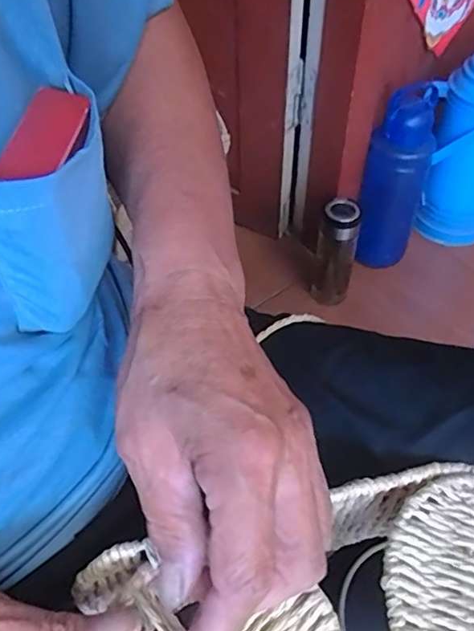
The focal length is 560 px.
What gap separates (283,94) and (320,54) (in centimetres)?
8.0

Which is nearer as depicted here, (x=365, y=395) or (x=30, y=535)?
(x=30, y=535)

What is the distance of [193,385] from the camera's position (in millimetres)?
227

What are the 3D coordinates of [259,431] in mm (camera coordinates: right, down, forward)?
(9, 45, 215)

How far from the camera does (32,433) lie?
265 mm

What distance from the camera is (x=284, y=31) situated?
2.649ft

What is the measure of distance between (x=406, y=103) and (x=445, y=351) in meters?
0.60

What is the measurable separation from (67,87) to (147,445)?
0.516 feet

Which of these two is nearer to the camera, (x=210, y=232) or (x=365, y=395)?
(x=210, y=232)

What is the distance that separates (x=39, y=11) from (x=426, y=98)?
0.76 m

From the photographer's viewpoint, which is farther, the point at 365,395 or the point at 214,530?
the point at 365,395

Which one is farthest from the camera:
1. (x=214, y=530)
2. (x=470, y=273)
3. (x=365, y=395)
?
(x=470, y=273)

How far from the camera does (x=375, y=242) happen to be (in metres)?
1.00

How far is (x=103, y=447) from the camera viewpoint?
0.31 m

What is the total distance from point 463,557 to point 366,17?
2.189 ft

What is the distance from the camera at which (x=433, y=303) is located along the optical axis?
103.1 centimetres

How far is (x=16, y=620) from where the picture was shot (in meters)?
0.23

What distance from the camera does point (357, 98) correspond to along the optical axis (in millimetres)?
812

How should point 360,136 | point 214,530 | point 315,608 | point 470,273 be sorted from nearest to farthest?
point 214,530
point 315,608
point 360,136
point 470,273

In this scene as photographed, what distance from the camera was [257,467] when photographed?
0.684ft

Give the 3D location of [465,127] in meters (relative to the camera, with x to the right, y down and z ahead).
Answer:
(0.378, -0.310, 0.916)

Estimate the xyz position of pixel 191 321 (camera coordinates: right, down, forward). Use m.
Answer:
(-0.019, 0.003, 0.244)

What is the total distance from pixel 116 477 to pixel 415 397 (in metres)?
0.18
